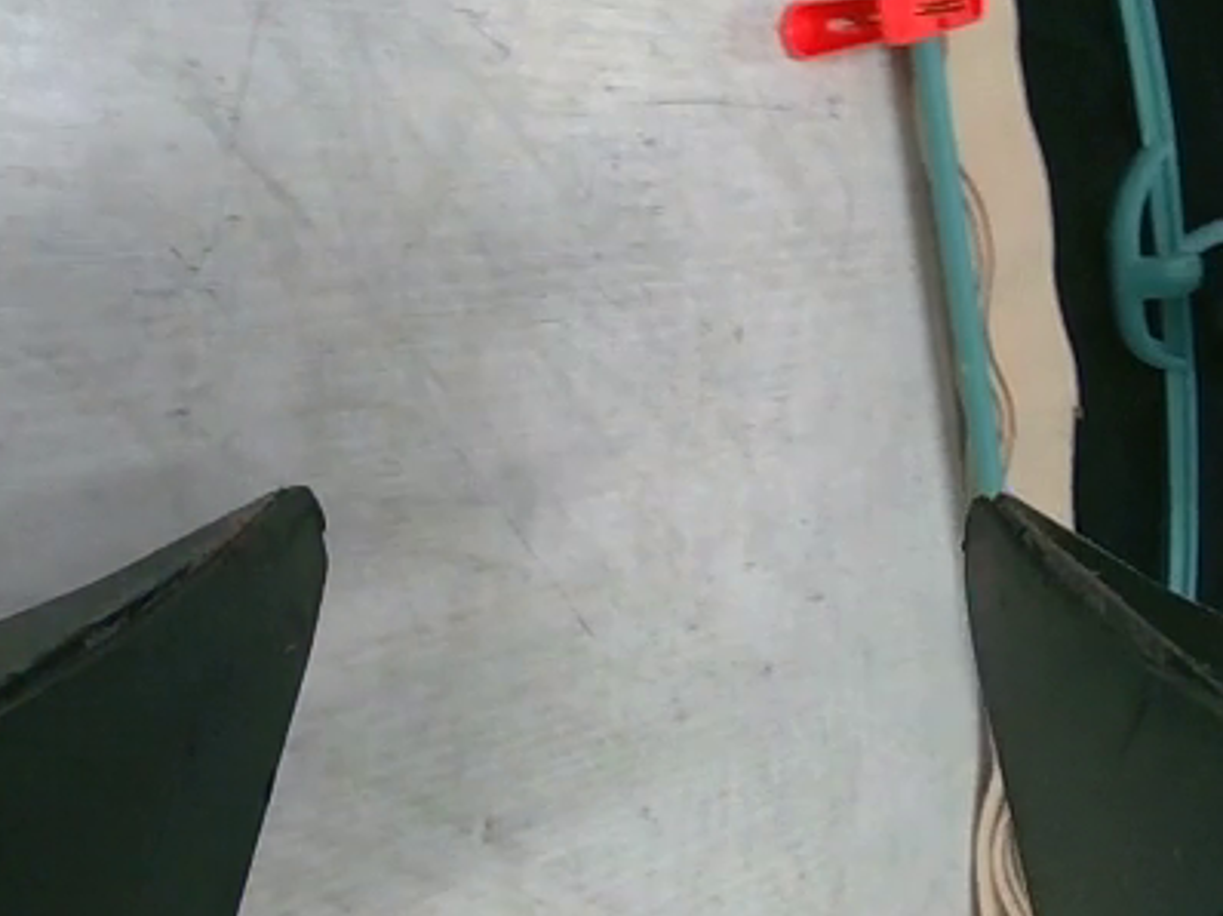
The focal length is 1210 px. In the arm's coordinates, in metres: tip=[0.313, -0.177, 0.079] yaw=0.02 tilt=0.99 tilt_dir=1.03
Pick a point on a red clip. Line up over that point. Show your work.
Red clip: pixel (911, 10)
Going straight down, the gripper lands at: (403, 444)
Error right in the image ≈ 0.104 m
Error up in the image ≈ 0.082 m
Image right, in the arm's axes = (cos(yaw), sin(yaw)) = (cos(0.02), sin(0.02)) = (1.000, 0.020)
Image up, in the arm's axes = (-sin(yaw), cos(yaw)) = (-0.020, 1.000)
Move = error right × image right + error up × image up = 0.104 × (1.000, 0.020) + 0.082 × (-0.020, 1.000) = (0.102, 0.084) m
New position = tip + move = (0.313, -0.177) + (0.102, 0.084) = (0.415, -0.093) m
Length of the move = √(0.102² + 0.084²) = 0.132 m
Already lined up (within 0.02 m)? 0.132 ≥ 0.02, so no
